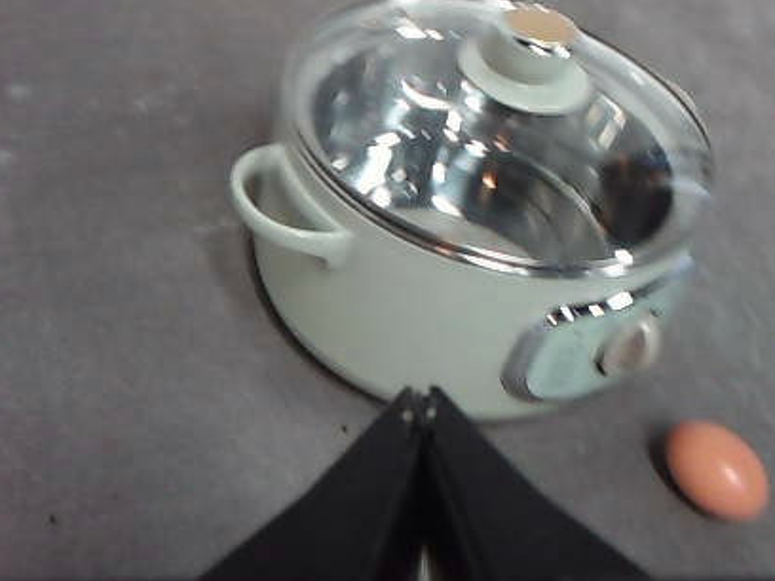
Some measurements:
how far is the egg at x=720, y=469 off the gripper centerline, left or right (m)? 0.161 right
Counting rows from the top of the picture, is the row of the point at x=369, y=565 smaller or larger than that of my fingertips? larger
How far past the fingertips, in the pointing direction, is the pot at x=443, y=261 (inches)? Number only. 9.4
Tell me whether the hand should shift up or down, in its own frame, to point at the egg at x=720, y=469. down
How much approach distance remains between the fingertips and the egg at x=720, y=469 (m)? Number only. 0.276
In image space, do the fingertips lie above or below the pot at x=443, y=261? below
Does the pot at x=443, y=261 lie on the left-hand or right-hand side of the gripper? right
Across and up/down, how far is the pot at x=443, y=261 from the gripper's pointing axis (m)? 0.010 right / 0.069 down
